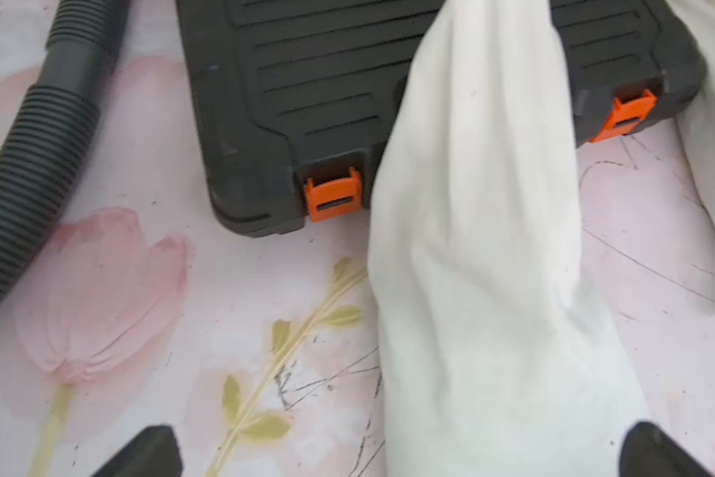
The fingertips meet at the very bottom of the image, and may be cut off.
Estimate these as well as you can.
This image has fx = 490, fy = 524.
[request] Which of the orange latch @ column 626, row 113 and the black ribbed tool case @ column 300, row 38 is closer to the fingertips of the robot arm? Answer in a sentence.
[reply] It would be the black ribbed tool case.
[request] How far away from the fingertips is the bag @ column 511, row 387? Tell me briefly.
[reply] Around 6.0 inches to the bag @ column 511, row 387.
